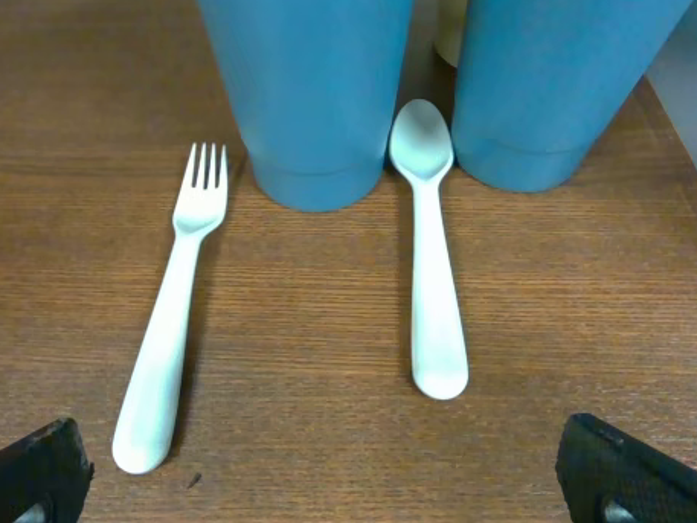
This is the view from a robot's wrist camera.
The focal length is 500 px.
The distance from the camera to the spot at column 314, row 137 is 207 mm.
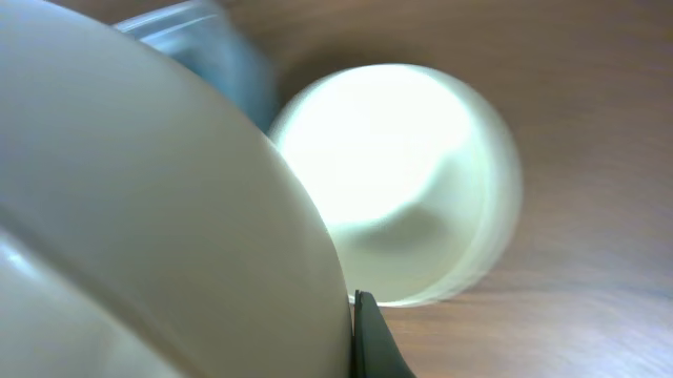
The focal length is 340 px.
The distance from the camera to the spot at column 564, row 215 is 260 mm.
